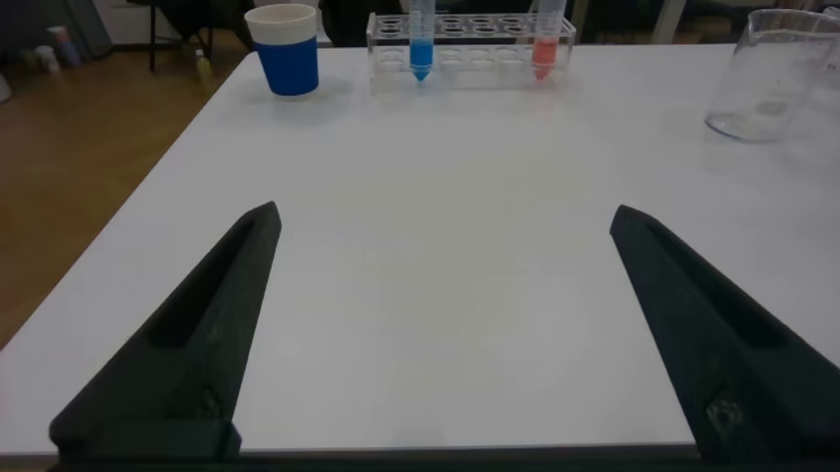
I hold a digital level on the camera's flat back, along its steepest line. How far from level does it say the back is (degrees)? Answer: 48 degrees
